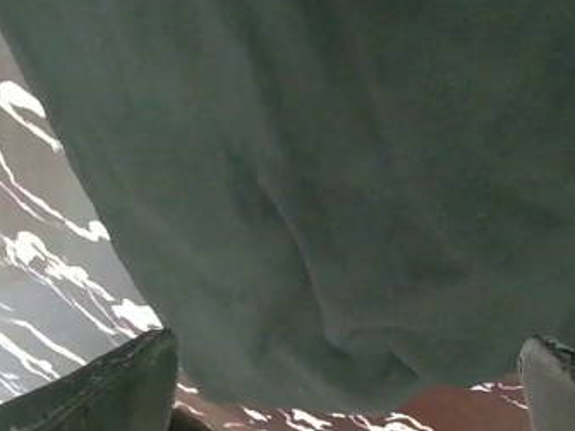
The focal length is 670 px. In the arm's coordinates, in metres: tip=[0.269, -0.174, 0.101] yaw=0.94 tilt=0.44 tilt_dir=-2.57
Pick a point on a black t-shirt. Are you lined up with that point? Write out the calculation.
Black t-shirt: pixel (405, 110)
Spot straight below the gripper: (467, 152)
Error right in the picture ≈ -0.021 m
Error up in the picture ≈ 0.010 m
Picture right, in the arm's axes = (cos(yaw), sin(yaw)) = (cos(0.94), sin(0.94)) = (0.590, 0.808)
Picture up, in the arm's axes = (-sin(yaw), cos(yaw)) = (-0.808, 0.590)
Move = error right × picture right + error up × picture up = -0.021 × (0.590, 0.808) + 0.010 × (-0.808, 0.590) = (-0.020, -0.011) m
Goal = tip + move = (0.269, -0.174) + (-0.020, -0.011) = (0.249, -0.185) m
Distance to move = √((-0.020)² + (-0.011)²) = 0.023 m
Lined up (within 0.02 m)? 0.023 ≥ 0.02, so no
